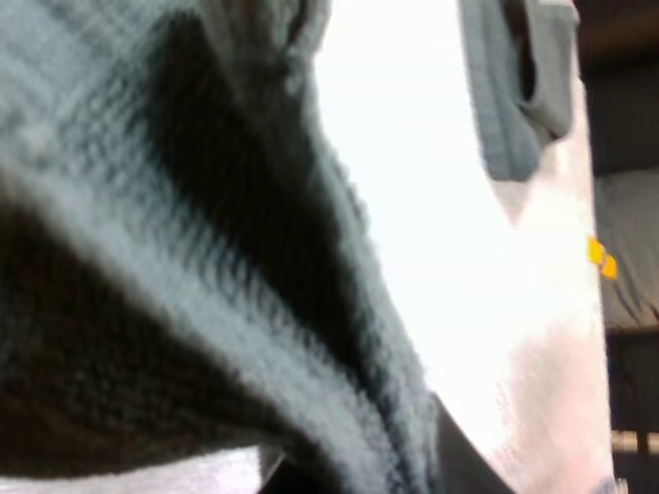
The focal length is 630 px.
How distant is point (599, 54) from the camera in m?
1.212

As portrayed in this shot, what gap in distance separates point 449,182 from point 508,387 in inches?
6.88

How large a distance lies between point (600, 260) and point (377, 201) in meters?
0.427

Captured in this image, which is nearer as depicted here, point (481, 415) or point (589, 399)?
point (481, 415)

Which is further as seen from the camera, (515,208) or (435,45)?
(515,208)

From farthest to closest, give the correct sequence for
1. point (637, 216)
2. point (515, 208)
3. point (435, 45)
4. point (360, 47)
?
point (637, 216) → point (515, 208) → point (435, 45) → point (360, 47)

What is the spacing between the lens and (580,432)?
2.068 feet

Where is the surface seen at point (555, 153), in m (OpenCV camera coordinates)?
(0.213, -0.105, 0.631)

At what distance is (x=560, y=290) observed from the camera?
61.4 centimetres

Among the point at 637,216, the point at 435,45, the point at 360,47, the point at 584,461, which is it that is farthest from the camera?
the point at 637,216

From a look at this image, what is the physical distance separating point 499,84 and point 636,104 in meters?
0.932

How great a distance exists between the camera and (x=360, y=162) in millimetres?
374

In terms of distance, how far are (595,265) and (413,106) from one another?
1.250 ft

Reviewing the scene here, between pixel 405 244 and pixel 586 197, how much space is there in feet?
1.234

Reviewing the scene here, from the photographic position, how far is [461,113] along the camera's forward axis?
1.574ft

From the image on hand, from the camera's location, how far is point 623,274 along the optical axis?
4.017 ft

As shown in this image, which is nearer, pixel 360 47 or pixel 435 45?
pixel 360 47

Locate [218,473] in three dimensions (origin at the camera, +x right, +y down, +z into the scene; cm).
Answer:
(-5.3, 9.2, 26.9)

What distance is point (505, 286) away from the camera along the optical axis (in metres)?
0.516

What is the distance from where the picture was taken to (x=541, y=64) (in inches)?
20.04

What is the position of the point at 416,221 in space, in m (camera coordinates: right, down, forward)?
(0.049, -0.024, 0.417)

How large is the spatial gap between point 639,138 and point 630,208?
148mm

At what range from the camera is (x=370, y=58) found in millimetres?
390
